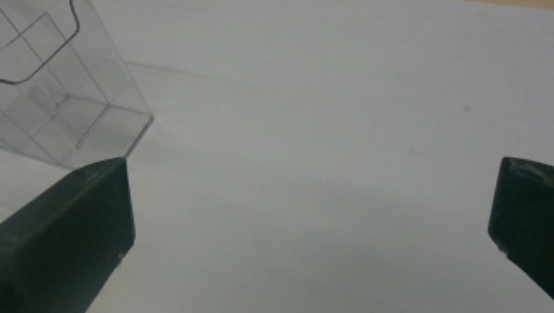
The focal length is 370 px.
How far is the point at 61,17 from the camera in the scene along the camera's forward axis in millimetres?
210

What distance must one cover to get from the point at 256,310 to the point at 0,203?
7.15 inches

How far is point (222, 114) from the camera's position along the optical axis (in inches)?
10.16

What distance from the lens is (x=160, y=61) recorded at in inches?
11.83

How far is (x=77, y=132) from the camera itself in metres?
0.204

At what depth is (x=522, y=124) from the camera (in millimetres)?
225

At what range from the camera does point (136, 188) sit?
0.231 metres

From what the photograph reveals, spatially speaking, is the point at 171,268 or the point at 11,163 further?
the point at 11,163

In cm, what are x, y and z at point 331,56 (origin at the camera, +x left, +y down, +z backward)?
(-4.1, -7.6, -27.9)

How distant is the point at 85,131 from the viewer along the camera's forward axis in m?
0.210

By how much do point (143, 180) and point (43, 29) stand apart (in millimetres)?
106

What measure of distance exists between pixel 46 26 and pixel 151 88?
3.29 inches

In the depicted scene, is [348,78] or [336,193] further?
[348,78]

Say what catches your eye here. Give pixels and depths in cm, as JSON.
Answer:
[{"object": "holder", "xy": [26, 83], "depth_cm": 16.8}]

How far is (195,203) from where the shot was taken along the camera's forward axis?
219 mm

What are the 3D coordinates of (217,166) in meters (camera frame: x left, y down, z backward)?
(0.037, 0.006, -0.233)

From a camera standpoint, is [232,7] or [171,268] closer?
[171,268]

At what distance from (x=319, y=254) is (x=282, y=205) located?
35 millimetres
